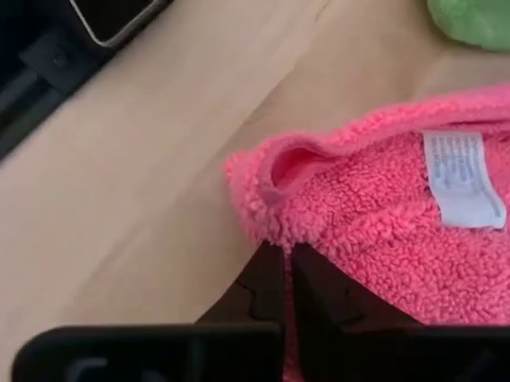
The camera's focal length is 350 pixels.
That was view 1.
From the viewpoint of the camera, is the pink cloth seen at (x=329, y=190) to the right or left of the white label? Left
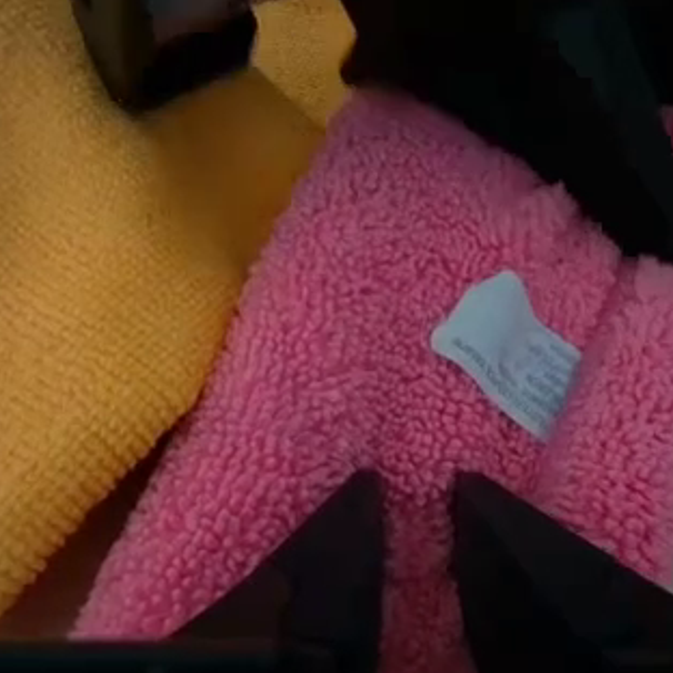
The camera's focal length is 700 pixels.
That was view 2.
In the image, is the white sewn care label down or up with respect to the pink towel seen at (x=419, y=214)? Down
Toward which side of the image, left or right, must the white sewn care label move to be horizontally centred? Left
